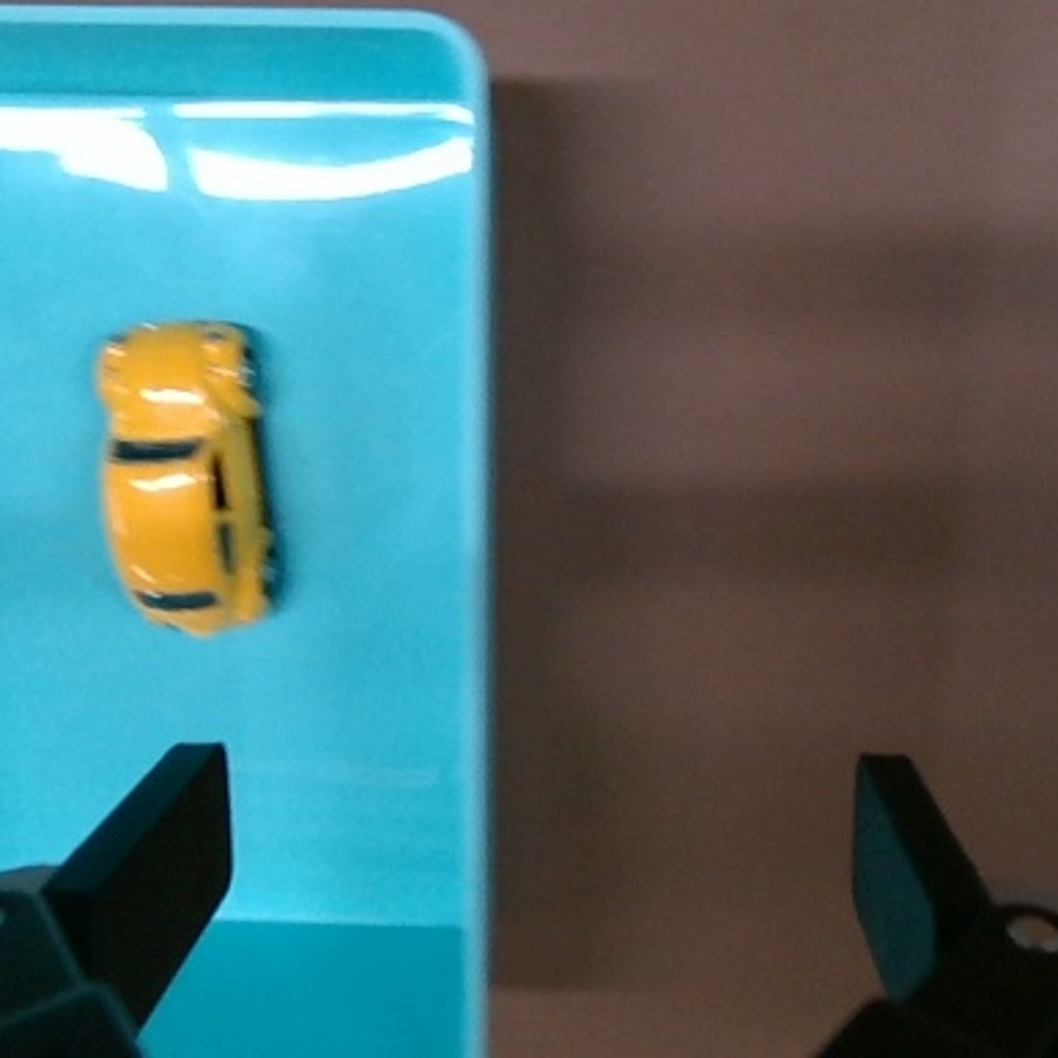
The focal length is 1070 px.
Operator: Imagine arms parked at each side of the frame. Which arm, right or left, would need to stretch less to reach the yellow beetle car?
Robot: Left
Operator: A person stands in front of the camera, facing it. Which of their hands, right or left, is nearer to the yellow beetle car?
Robot: Right
